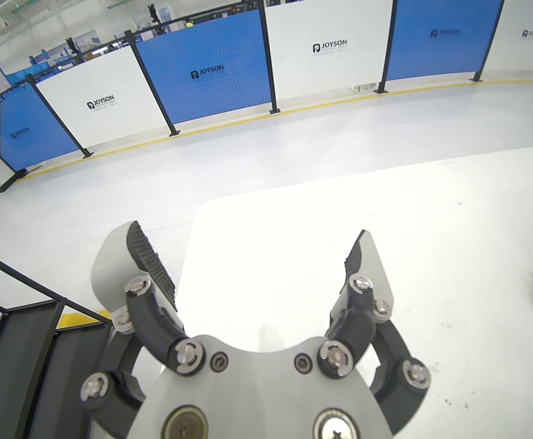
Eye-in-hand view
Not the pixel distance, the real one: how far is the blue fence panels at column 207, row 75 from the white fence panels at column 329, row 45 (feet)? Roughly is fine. 5 ft
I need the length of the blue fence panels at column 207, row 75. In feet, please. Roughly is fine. 4 ft
